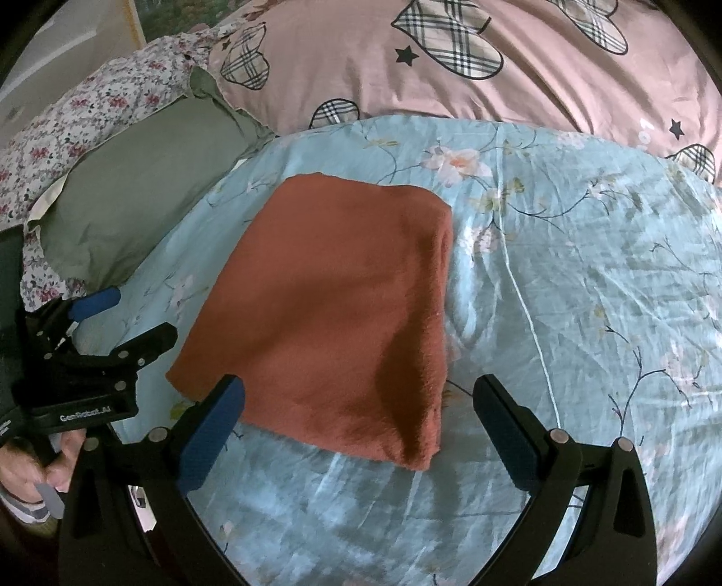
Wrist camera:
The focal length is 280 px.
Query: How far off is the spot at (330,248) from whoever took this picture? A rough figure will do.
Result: 26 centimetres.
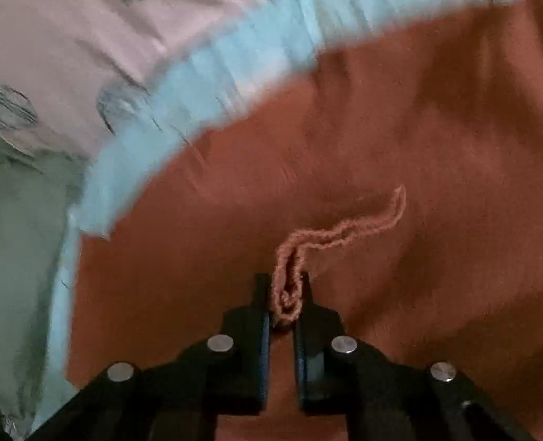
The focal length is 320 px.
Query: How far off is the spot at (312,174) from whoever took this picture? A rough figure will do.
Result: 21 centimetres.
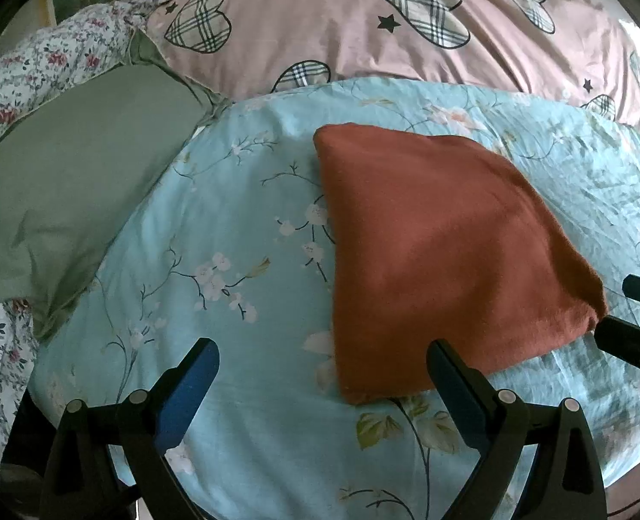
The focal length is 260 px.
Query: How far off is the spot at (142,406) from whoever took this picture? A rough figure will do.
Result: 6 centimetres.
